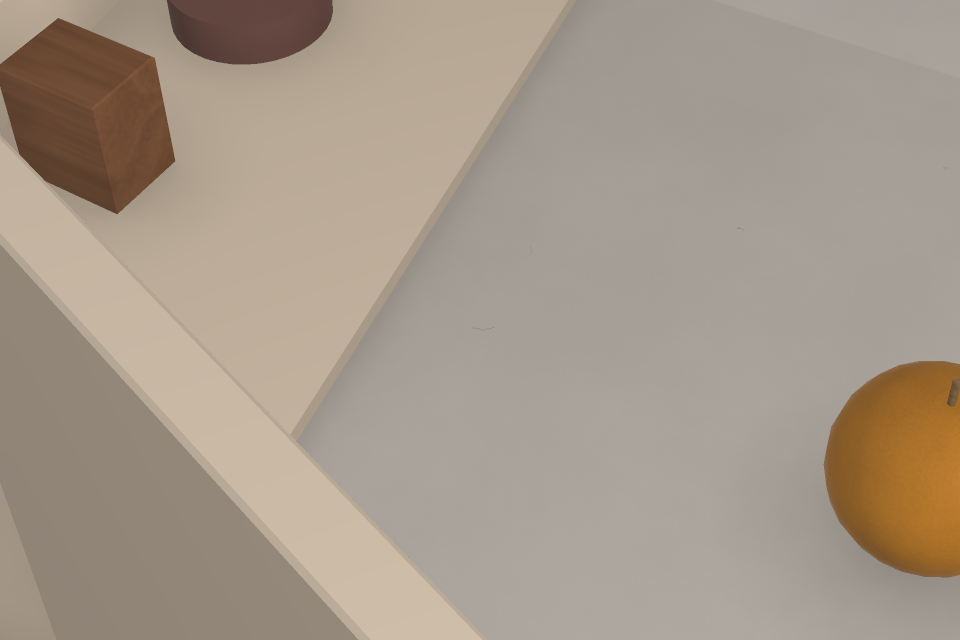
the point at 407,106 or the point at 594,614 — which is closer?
the point at 594,614

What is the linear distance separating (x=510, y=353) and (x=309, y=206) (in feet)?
0.326

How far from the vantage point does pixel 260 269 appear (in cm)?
63.2

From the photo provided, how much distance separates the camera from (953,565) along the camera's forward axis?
0.517 metres

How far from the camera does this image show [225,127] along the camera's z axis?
0.685m

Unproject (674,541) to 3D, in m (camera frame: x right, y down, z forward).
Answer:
(0.060, 0.069, 0.556)

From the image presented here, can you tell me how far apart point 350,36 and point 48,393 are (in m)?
0.407

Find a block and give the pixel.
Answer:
(87, 114)

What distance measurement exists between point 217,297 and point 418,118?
0.378 ft

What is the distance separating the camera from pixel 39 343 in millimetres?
322

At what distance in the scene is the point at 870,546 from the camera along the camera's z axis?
1.726 feet

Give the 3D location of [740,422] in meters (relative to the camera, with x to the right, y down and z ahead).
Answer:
(0.086, 0.034, 0.588)

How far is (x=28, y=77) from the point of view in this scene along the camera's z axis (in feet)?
2.062

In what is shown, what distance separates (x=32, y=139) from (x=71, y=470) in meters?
0.323

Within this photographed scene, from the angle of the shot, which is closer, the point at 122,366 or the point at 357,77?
the point at 122,366

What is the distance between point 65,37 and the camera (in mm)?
643

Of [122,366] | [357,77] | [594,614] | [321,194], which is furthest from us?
[357,77]

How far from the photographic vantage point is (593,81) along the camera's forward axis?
0.709m
